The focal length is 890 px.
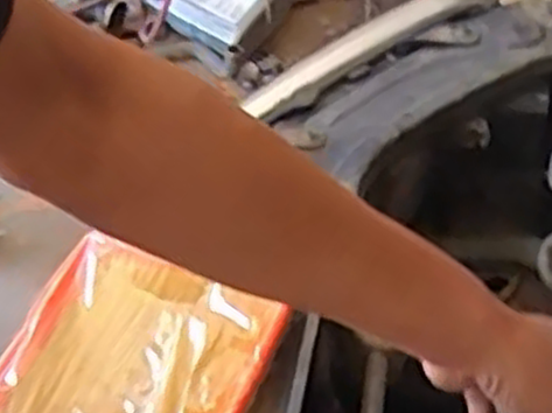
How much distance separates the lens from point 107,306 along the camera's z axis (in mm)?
669

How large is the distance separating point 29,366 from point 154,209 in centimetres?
29.0

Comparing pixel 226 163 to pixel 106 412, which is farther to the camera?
pixel 106 412

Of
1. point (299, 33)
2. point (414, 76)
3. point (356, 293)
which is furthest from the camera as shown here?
point (299, 33)

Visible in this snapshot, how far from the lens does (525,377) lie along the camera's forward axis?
0.500 meters

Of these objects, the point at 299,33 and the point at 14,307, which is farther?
the point at 299,33

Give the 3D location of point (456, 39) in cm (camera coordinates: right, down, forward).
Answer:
(17.0, -15.7, 83.0)

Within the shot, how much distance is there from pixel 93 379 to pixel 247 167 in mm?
275

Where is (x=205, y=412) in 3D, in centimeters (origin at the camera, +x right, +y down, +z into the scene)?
(-4.7, 13.8, 59.4)

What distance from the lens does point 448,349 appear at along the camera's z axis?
1.615 ft

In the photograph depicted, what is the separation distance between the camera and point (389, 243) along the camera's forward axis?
470 mm

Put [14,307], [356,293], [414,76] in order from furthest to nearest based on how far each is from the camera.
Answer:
1. [14,307]
2. [414,76]
3. [356,293]

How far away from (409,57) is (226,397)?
0.394m

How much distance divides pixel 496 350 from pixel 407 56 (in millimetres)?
410

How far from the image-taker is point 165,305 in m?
0.659

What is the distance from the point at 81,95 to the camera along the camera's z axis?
38.8cm

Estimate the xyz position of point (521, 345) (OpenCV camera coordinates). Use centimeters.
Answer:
(13.8, 7.9, 49.7)

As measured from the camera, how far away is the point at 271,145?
1.444 ft

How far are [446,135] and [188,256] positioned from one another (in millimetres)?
447

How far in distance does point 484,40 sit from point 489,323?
402mm

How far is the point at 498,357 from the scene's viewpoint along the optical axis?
49.6cm

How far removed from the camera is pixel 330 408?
0.879 m
